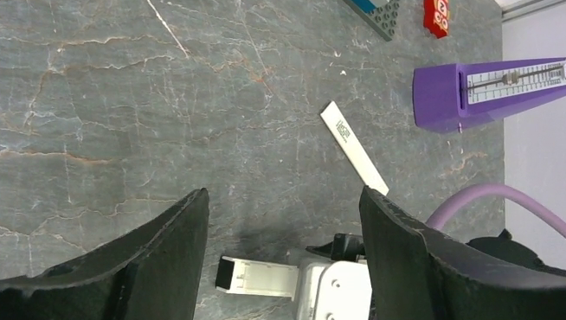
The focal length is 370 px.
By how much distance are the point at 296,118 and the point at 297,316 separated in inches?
9.17

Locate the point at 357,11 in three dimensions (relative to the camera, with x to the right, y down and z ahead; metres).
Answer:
(0.101, -0.200, 0.495)

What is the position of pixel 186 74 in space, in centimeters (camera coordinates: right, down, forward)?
(-8.7, -7.7, 33.8)

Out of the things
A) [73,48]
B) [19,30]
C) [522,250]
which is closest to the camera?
[522,250]

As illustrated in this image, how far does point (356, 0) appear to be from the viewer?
1.560ft

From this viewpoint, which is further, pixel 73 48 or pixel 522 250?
pixel 73 48

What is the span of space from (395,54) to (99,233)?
0.457 meters

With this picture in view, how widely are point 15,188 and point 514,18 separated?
1.030 meters

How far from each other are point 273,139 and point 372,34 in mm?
241

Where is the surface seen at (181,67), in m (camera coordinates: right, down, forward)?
(-0.091, -0.084, 0.335)

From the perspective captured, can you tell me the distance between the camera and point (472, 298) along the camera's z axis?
60 mm

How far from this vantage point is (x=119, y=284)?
0.232 feet

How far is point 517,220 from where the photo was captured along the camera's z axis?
0.777m

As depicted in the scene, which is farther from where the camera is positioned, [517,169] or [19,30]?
[517,169]

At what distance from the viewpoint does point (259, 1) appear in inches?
15.59

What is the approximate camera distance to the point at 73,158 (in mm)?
277

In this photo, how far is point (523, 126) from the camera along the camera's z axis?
2.653ft

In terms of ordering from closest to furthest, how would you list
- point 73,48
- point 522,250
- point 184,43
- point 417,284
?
point 417,284 → point 522,250 → point 73,48 → point 184,43

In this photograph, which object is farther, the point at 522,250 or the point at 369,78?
the point at 369,78

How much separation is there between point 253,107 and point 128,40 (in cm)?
13.0

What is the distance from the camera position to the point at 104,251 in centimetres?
8.9

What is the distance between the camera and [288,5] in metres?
0.422

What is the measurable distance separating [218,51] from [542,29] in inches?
32.47
